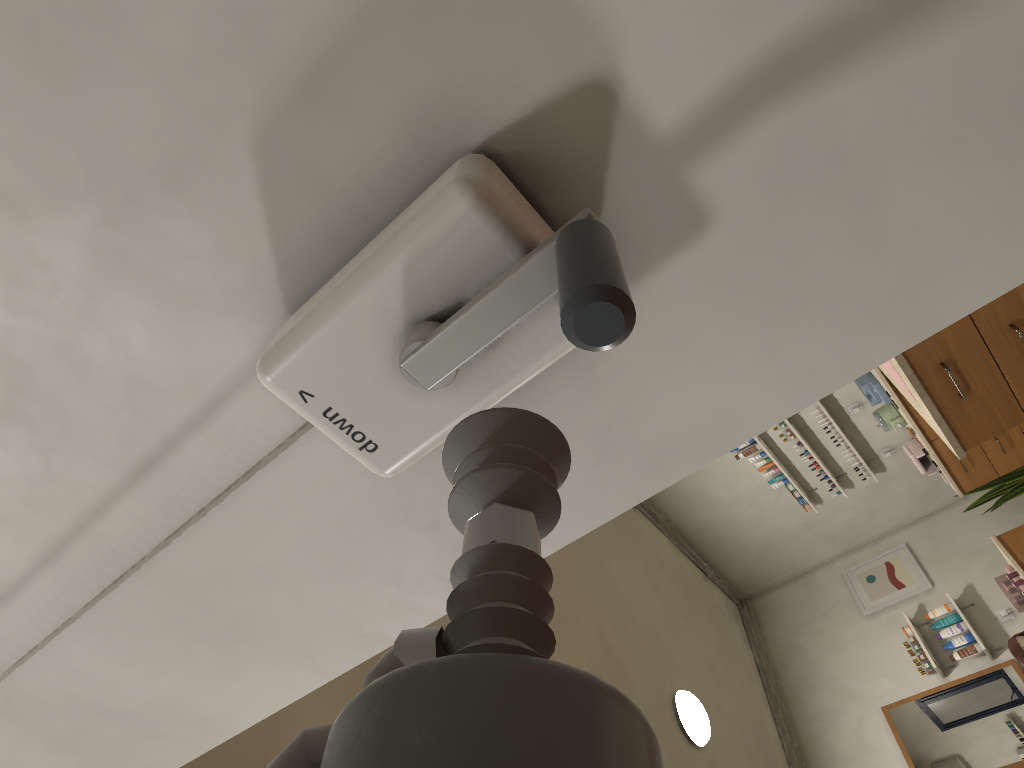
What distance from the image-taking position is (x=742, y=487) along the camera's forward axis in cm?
495.3

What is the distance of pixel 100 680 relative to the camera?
57.7cm

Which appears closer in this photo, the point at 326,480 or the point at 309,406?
the point at 309,406

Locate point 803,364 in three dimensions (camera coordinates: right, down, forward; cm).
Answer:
(17.3, -1.2, 38.0)

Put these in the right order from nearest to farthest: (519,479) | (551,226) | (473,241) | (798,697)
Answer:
1. (519,479)
2. (473,241)
3. (551,226)
4. (798,697)

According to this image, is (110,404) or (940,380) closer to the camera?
(110,404)

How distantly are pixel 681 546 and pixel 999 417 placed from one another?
3.51 m

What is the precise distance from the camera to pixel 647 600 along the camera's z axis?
418.8cm

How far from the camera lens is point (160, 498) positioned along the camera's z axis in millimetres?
454

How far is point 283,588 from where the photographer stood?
502 millimetres

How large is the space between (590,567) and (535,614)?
3899mm

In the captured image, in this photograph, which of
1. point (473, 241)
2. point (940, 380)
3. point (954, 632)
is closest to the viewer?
point (473, 241)

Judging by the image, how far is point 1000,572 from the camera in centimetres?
442.8

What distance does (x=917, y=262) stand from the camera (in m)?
0.34

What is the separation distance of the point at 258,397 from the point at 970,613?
540.0 centimetres

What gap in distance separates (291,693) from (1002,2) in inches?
26.68

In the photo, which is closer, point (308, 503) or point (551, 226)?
point (551, 226)

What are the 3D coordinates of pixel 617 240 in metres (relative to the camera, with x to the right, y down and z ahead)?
(0.056, -0.077, 0.343)

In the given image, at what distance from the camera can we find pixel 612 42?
29.2 cm

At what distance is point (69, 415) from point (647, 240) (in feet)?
1.25

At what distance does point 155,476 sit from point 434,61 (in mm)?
333

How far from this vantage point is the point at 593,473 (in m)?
0.43

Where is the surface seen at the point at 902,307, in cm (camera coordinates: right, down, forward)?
(21.8, -4.3, 35.9)
